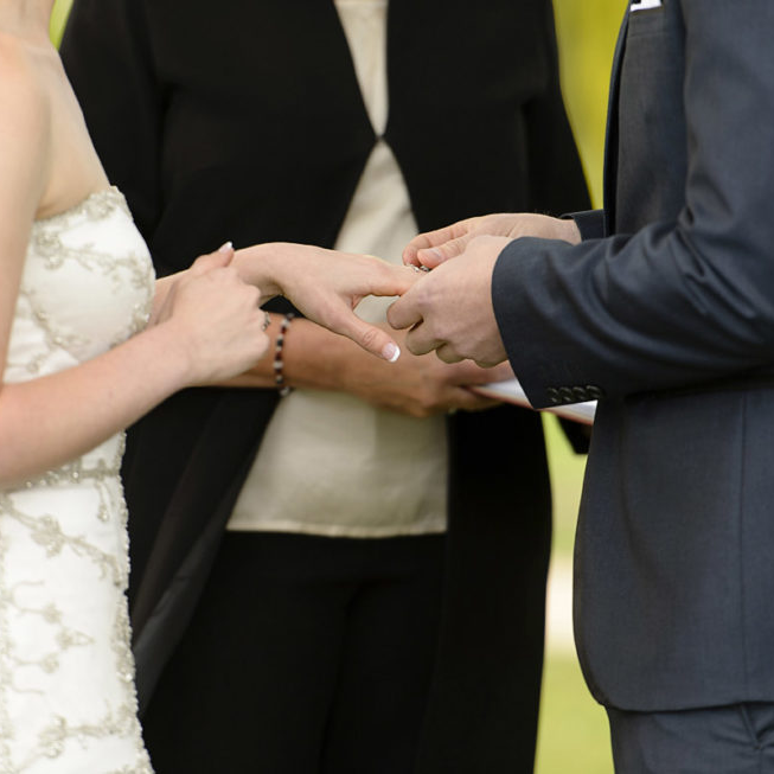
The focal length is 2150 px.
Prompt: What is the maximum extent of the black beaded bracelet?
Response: 7 cm

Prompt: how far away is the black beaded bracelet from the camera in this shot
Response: 184 cm

